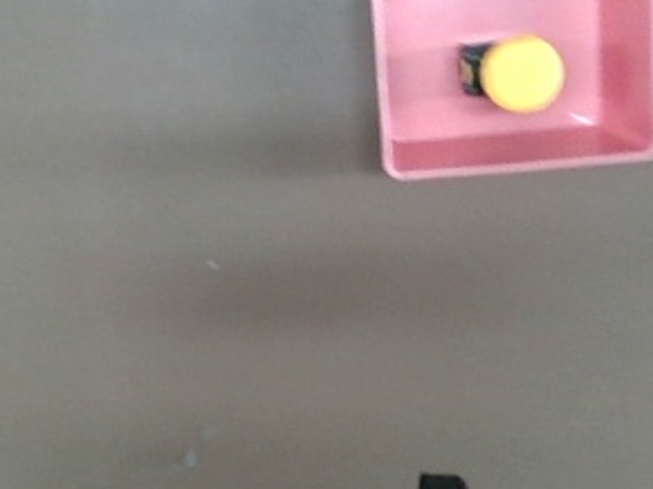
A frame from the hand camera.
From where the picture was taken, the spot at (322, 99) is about 0.53 meters away.
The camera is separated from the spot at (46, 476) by 0.58 meters.
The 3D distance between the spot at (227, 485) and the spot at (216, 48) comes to 0.29 meters.
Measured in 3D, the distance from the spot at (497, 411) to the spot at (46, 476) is 0.30 meters.
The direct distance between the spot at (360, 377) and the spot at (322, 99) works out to 0.18 meters.
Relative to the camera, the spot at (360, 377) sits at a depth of 0.57 meters.
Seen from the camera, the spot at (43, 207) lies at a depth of 0.54 meters.
